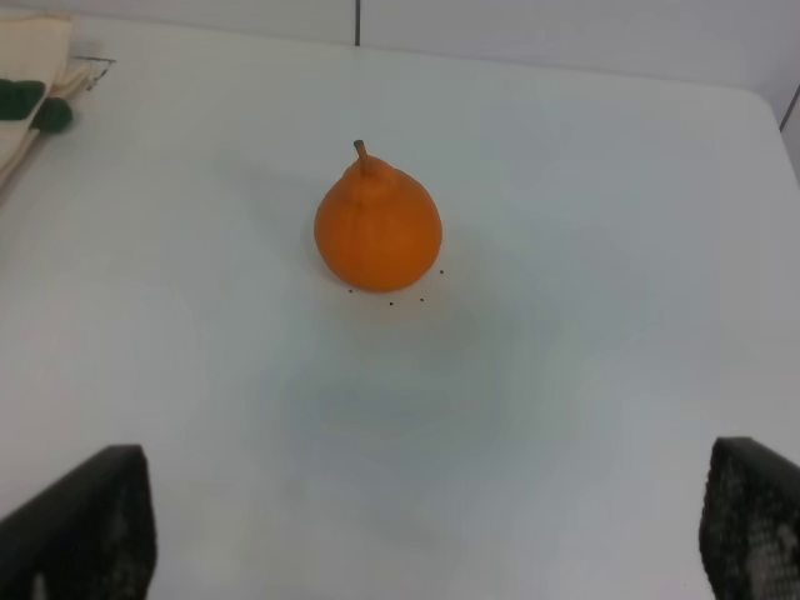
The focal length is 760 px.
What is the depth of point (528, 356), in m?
0.472
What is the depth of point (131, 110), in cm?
61.9
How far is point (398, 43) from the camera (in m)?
0.692
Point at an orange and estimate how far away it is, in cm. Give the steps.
Pixel: (376, 231)
Endpoints: (326, 194), (429, 269)
Span in pixels = √((429 - 326)² + (269 - 194)²) = 127 px
Real span ≈ 8.0 cm
Distance = focal length × real span / span in pixels = 760 × 8.0 / 127 = 47.9 cm
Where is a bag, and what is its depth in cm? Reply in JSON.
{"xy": [31, 56], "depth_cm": 61.8}
